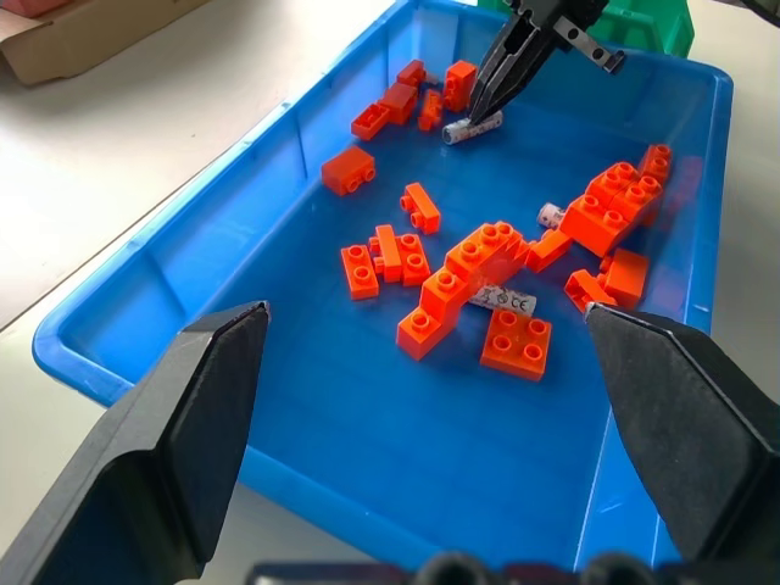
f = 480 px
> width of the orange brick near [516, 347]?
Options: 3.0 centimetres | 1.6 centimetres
3.0 centimetres
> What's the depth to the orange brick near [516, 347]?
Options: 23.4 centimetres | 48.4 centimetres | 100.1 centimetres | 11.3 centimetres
23.4 centimetres
